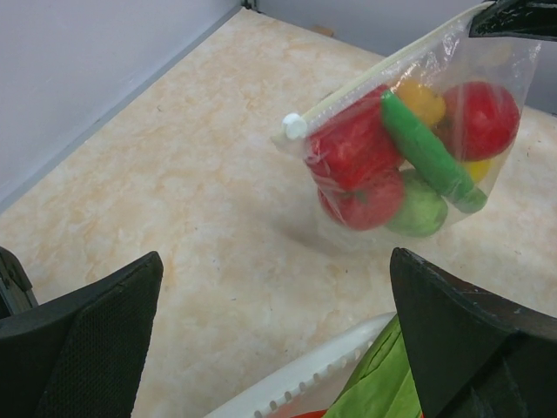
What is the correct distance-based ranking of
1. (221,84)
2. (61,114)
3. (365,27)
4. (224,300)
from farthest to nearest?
(365,27) → (221,84) → (61,114) → (224,300)

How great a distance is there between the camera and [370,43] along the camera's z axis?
0.770m

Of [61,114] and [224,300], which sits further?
[61,114]

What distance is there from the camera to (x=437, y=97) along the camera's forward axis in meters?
0.291

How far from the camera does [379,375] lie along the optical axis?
243 mm

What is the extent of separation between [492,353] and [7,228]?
58.3cm

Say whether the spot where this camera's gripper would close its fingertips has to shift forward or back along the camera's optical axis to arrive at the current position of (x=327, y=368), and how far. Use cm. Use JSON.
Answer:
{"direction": "forward", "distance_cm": 11.8}

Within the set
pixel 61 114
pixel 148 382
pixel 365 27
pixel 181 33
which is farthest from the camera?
pixel 365 27

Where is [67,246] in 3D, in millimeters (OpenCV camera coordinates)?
(-273, 48, 482)

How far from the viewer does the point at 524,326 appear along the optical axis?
7.4 cm

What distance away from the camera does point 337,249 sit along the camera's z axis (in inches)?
18.87

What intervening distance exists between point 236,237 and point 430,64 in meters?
0.308

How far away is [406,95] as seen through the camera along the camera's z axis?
276mm

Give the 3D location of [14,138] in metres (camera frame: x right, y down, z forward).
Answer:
(-0.368, -0.097, 0.518)

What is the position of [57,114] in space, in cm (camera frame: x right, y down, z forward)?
(-33.2, -14.1, 55.8)

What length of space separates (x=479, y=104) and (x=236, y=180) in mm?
327

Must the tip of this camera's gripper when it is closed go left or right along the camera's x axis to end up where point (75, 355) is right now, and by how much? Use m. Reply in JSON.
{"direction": "left", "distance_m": 0.046}

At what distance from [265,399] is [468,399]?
19.3cm

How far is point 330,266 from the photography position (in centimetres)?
46.8

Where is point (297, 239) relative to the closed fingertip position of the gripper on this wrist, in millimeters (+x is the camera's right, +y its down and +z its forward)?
(24, 21, 338)

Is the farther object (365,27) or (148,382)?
(365,27)

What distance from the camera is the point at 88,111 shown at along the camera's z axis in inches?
23.81

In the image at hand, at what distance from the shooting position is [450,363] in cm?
9.7

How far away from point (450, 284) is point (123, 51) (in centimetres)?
65.4

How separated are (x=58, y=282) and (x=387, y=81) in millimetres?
434

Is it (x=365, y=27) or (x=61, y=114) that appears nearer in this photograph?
(x=61, y=114)

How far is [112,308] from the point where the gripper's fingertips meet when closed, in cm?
6.6
